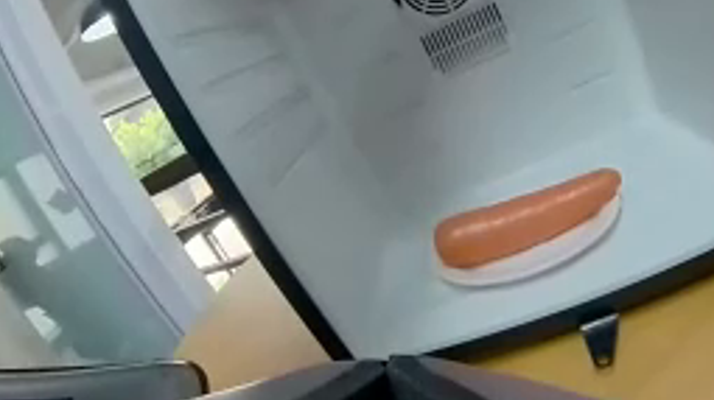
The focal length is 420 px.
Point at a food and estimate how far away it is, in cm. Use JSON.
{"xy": [474, 239], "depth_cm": 36.1}
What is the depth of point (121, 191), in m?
1.12
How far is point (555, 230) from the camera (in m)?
0.35
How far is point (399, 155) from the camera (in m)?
0.49
